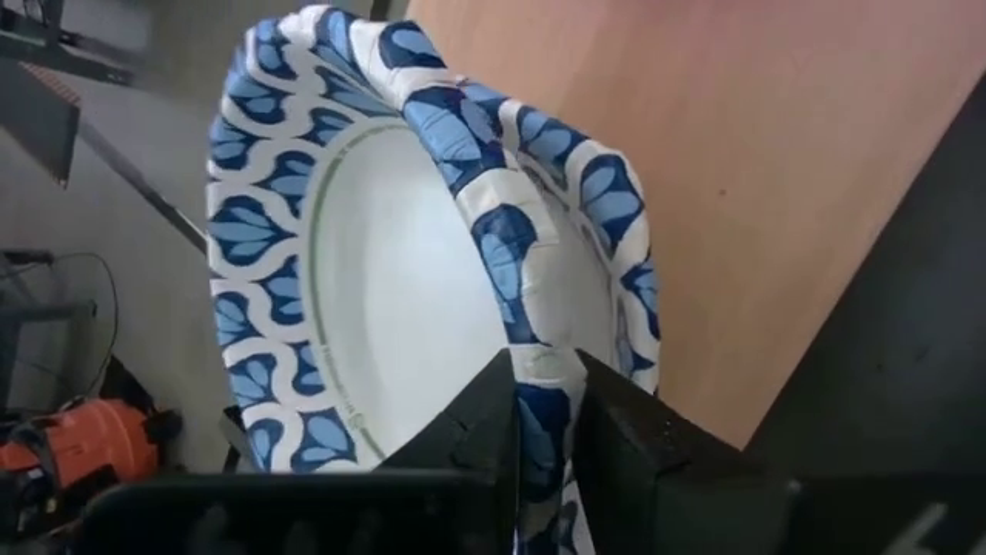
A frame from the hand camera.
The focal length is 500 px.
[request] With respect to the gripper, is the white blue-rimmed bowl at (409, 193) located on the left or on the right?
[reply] left
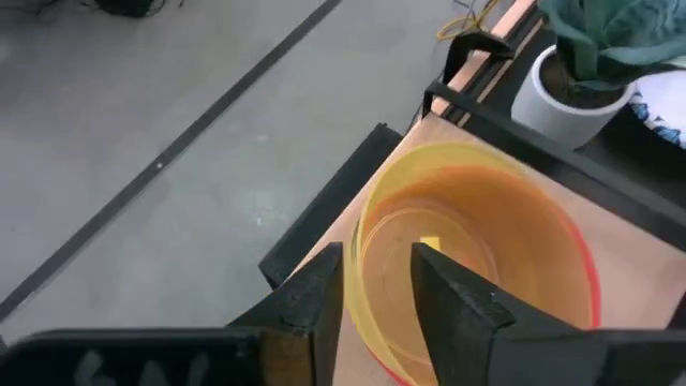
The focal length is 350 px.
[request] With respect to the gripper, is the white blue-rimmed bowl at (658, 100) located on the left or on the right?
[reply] right
